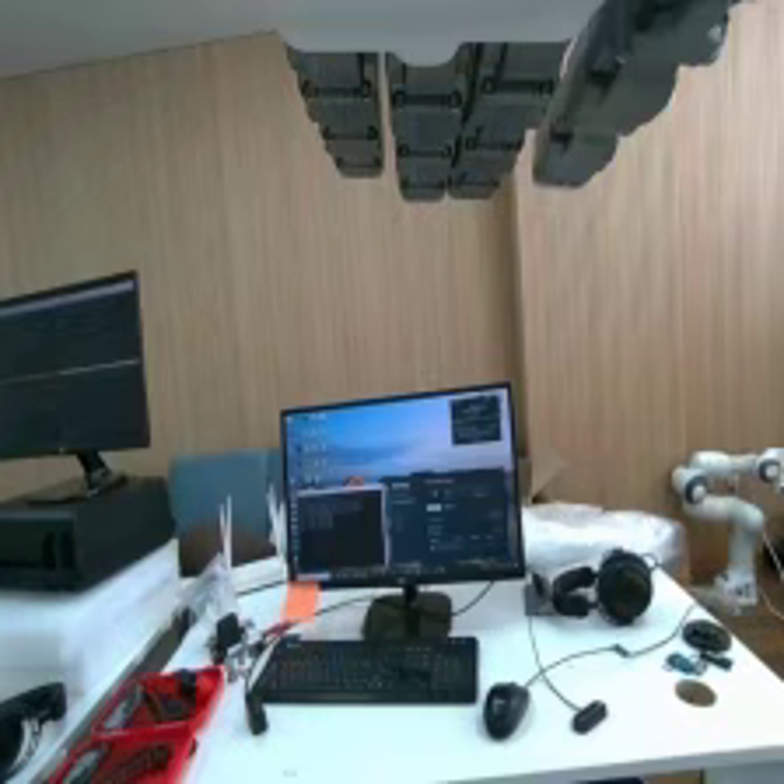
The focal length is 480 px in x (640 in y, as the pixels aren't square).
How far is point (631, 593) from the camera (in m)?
0.982
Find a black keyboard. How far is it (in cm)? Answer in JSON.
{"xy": [299, 670], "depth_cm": 97.2}
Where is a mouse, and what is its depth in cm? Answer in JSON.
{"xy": [505, 705], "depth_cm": 78.6}
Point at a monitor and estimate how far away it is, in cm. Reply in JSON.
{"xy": [71, 362], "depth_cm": 119.3}
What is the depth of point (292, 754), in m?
0.794
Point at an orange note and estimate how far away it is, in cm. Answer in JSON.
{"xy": [302, 596], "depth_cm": 110.2}
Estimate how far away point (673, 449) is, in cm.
261.3
